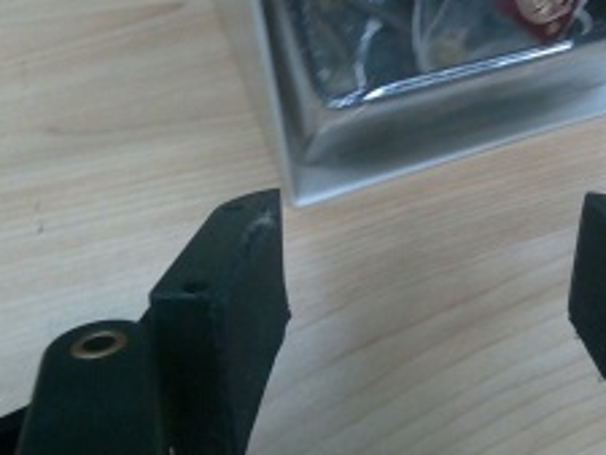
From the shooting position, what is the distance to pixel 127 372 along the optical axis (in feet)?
0.219

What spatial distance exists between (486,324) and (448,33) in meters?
0.086

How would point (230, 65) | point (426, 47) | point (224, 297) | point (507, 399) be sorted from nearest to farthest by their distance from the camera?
1. point (224, 297)
2. point (426, 47)
3. point (507, 399)
4. point (230, 65)

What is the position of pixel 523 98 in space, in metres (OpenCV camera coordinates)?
(0.079, -0.046, 0.201)

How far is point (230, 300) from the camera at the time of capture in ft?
0.255

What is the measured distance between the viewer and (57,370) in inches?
2.68

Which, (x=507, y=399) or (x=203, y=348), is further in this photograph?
(x=507, y=399)

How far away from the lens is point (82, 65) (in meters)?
0.229

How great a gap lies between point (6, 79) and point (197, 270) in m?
0.184

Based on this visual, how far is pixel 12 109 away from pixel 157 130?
53 millimetres

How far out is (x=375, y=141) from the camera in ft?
0.640

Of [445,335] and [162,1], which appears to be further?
[162,1]

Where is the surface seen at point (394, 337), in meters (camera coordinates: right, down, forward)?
(0.027, 0.032, 0.168)

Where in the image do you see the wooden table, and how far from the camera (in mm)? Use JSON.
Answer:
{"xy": [6, 98], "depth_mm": 223}

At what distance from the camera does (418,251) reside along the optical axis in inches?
7.12

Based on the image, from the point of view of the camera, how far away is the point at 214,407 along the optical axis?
0.079m

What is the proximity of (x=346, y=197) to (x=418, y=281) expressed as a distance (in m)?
0.038

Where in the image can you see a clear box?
(451, 125)

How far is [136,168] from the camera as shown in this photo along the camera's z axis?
20.4cm
